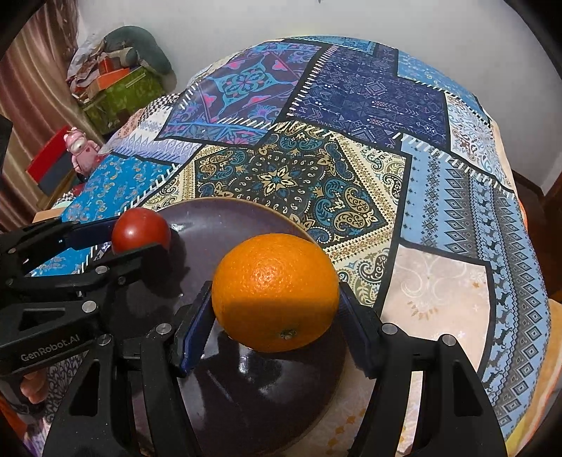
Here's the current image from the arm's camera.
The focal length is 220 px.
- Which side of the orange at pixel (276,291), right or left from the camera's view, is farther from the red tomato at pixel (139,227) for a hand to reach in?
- right
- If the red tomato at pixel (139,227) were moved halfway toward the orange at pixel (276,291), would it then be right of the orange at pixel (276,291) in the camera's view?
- no
